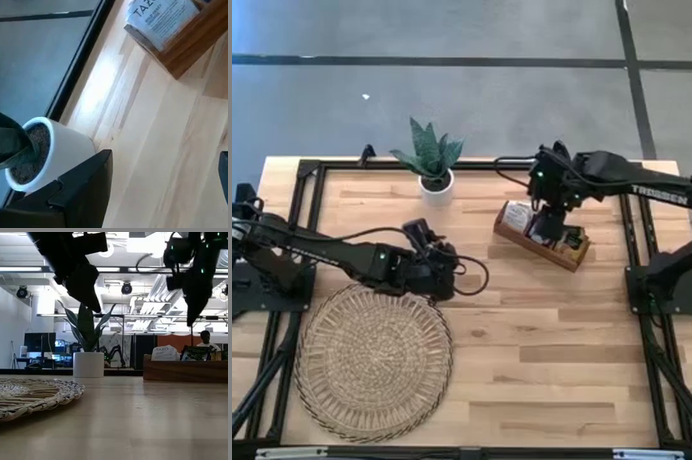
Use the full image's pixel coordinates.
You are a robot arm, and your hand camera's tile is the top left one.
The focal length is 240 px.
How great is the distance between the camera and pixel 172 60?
11.20 inches

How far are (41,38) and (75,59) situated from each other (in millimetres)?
2530

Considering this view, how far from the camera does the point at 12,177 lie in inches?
12.62

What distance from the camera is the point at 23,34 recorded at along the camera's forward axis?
3074 mm

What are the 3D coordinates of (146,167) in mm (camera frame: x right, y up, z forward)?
(40, -65, 287)

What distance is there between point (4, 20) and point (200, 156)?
13.236 feet

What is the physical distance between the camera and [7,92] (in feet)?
8.960

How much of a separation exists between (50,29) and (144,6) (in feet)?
8.662

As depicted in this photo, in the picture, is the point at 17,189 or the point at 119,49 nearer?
the point at 17,189

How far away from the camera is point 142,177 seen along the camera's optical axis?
0.284m

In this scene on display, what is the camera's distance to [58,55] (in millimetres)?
2384

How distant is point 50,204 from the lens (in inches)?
2.41

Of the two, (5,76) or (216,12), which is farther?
(5,76)

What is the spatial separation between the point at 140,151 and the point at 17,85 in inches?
101.34

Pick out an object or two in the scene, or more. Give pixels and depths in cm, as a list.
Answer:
- white TAZO sachet (158, 13): 27.4 cm

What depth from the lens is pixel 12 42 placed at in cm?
318.6

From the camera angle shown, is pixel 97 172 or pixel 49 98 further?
pixel 49 98

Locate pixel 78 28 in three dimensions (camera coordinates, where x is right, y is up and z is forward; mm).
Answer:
(-328, 813, 2361)
